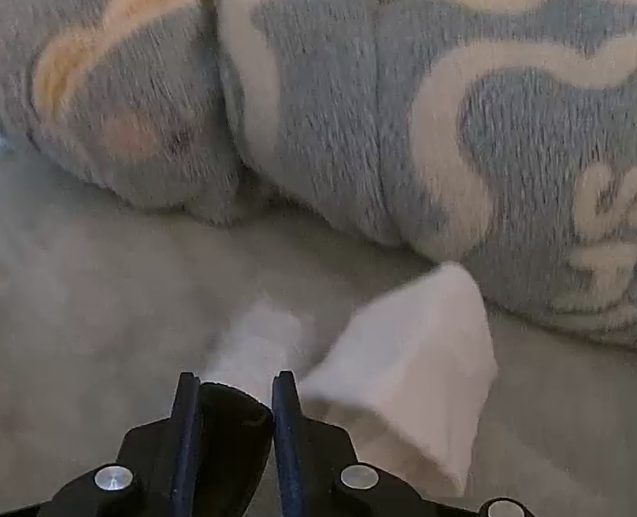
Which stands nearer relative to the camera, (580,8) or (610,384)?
(580,8)

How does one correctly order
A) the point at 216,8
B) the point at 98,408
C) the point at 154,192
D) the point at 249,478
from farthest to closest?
the point at 154,192 > the point at 216,8 > the point at 98,408 > the point at 249,478

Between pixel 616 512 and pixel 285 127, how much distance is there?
0.688ft

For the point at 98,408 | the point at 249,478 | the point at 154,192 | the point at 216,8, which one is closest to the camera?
the point at 249,478

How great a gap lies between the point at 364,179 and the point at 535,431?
12.4 centimetres

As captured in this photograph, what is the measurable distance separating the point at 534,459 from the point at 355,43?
0.18 m

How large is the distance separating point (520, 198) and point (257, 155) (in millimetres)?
107

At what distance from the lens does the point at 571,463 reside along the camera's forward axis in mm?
168

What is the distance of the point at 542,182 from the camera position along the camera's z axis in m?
0.17

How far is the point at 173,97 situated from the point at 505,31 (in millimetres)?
138

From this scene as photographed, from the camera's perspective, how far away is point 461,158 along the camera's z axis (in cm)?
16.8

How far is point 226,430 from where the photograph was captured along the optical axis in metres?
0.11

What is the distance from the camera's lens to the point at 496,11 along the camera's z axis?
0.17 m

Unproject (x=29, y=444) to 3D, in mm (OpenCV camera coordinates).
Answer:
(-102, 69, 143)

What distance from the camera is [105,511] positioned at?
0.06 meters

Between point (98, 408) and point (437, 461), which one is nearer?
point (437, 461)

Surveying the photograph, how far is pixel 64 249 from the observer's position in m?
0.21

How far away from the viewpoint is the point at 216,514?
0.340 feet

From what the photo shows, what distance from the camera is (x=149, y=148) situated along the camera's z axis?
19.2 centimetres

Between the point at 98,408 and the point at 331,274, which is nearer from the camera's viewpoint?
the point at 98,408

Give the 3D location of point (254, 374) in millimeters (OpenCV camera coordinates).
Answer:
(-21, 39, 158)

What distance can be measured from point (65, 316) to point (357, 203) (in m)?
0.13

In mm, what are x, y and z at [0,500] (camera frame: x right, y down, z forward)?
(-106, 85, 125)
